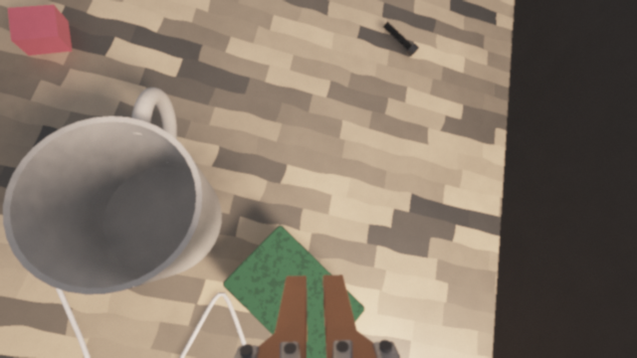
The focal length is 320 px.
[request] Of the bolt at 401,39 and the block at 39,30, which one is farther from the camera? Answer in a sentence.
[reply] Of the block at 39,30 and the bolt at 401,39, the one farther from the camera is the bolt.
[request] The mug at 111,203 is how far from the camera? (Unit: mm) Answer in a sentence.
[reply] From the lens, the mug at 111,203 is about 256 millimeters away.
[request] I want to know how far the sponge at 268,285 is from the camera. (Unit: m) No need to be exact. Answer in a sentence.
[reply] From the viewpoint of this photo, the sponge at 268,285 is 0.23 meters away.
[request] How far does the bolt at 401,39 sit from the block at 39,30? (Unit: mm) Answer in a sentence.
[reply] Taking depth into account, the block at 39,30 and the bolt at 401,39 are 318 millimeters apart.
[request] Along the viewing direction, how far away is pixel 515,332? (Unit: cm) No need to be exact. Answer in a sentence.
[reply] Relative to the camera, pixel 515,332 sits at a depth of 66 centimeters.
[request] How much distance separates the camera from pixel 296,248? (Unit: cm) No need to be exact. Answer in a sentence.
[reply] Pixel 296,248 is at a depth of 24 centimeters.
